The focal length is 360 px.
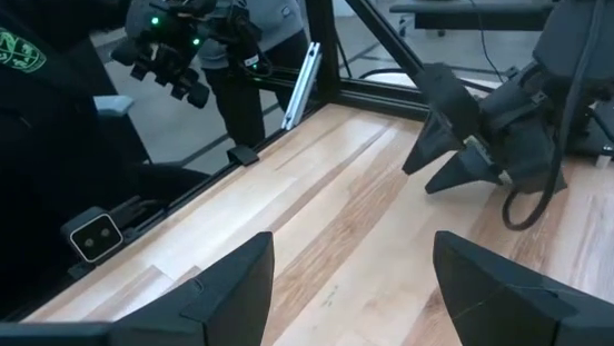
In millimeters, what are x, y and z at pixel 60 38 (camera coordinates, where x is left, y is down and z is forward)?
(365, -200, 548)

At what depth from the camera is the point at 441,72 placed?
12.44 inches

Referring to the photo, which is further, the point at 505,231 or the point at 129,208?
the point at 129,208

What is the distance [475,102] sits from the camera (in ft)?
0.996

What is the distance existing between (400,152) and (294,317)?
0.275m

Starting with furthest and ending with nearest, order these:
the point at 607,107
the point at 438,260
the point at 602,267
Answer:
the point at 607,107
the point at 602,267
the point at 438,260

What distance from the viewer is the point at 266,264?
0.304ft

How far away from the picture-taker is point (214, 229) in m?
0.428

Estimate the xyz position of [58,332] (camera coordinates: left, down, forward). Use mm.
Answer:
(25, 16, 36)

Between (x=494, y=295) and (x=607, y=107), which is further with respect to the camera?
(x=607, y=107)

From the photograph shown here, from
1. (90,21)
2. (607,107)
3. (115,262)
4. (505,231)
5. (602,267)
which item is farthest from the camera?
(90,21)

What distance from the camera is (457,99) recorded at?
29.8cm

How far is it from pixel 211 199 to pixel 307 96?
24.4 cm

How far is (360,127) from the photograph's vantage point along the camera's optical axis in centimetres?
56.7

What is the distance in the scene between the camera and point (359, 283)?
0.335 meters

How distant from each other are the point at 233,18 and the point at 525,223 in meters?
0.620

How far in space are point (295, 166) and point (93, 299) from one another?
0.281 meters

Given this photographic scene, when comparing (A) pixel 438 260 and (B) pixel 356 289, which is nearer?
(A) pixel 438 260

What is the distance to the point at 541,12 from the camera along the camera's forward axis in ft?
2.474

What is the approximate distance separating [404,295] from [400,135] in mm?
276

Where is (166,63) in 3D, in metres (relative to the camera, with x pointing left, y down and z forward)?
(0.191, -0.148, 0.500)

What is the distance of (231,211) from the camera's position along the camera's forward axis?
0.448 meters

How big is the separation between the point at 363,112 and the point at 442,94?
0.302m
